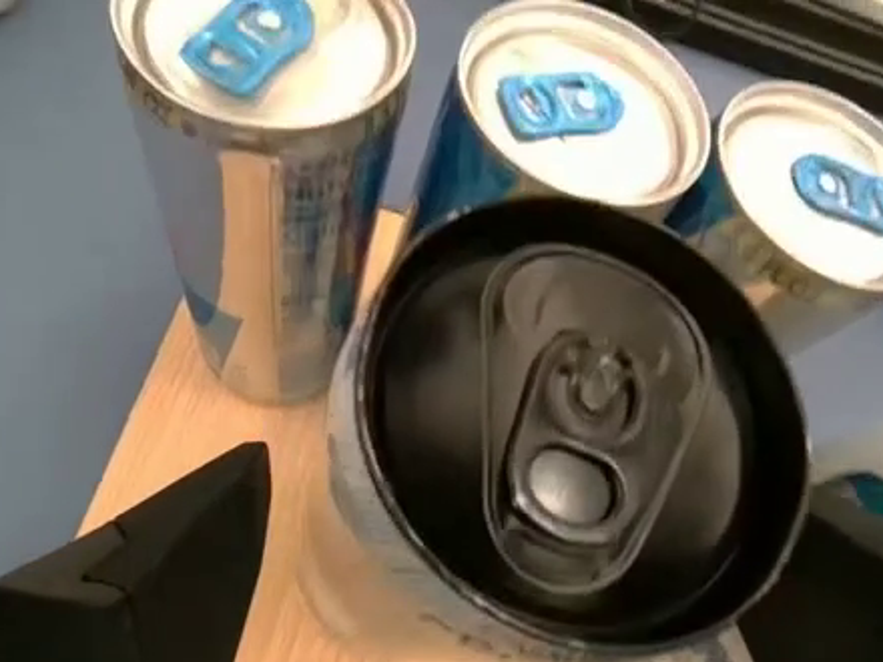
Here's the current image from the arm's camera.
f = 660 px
To bring the jaws onto the canned beverage near (584, 402) vertically in the wrist view, the gripper should travel 2.3 cm up.
In the left-right direction, the canned beverage near (584, 402) is displaced from the claw by 0.8 cm right.
